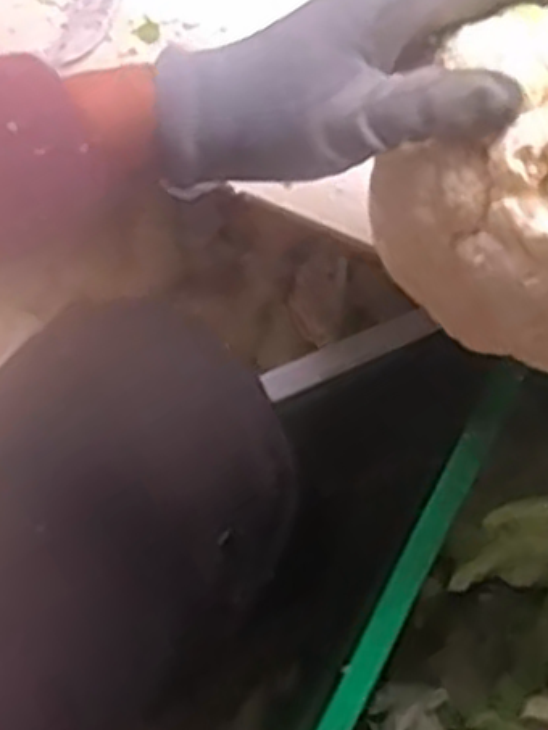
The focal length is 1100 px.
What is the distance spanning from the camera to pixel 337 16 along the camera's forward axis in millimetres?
386

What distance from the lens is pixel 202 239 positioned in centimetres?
65.8

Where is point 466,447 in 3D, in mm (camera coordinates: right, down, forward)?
(100, 42, 585)

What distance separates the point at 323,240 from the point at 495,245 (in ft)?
0.81

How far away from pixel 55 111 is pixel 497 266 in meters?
0.17

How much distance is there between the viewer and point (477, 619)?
0.73m

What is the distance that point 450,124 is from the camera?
1.243 feet

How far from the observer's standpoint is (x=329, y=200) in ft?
1.76

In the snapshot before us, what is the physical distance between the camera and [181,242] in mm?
659

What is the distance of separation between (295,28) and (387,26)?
1.33 inches

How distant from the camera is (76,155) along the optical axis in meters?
0.38

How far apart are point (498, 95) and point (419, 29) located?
0.134 feet

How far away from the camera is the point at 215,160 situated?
0.40m

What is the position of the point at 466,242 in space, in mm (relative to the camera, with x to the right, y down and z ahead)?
(70, -45, 403)

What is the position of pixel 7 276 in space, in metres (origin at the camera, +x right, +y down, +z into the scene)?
(-0.164, -0.055, 0.666)

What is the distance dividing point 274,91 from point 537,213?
0.10 metres

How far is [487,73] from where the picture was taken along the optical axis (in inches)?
14.83

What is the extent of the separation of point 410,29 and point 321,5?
34 mm
